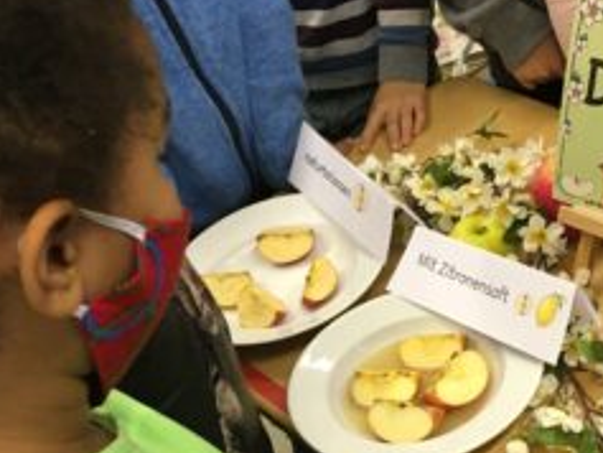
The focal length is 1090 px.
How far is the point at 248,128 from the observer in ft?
5.31

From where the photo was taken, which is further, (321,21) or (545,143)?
(321,21)

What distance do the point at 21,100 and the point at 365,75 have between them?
1361 mm

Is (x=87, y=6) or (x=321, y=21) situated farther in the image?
(x=321, y=21)

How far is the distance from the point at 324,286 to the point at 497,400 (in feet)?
1.02

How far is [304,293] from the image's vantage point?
55.6 inches

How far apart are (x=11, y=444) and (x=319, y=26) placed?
52.4 inches

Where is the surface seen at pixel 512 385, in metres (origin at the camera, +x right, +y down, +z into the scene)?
(0.23, 0.18, 1.18)

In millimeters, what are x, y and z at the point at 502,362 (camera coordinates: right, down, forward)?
(230, 156, 1229)

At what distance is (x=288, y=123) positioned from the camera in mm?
1622

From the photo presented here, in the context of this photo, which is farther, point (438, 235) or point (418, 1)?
point (418, 1)

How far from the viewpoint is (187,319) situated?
121cm

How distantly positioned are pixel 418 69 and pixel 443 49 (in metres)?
1.18

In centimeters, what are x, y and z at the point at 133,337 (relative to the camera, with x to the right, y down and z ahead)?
(-12, 8, 80)

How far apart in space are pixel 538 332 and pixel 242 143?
60 cm

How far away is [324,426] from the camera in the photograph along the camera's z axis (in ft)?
4.01

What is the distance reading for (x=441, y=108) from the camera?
1.81 m

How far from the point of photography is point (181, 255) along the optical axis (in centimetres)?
83

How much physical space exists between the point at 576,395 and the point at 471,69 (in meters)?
1.00

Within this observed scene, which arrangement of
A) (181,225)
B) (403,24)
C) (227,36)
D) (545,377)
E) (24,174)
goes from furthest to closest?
1. (403,24)
2. (227,36)
3. (545,377)
4. (181,225)
5. (24,174)

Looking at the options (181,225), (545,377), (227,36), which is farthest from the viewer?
(227,36)

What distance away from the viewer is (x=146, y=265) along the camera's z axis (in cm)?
77

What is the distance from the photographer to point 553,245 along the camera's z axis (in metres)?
1.35
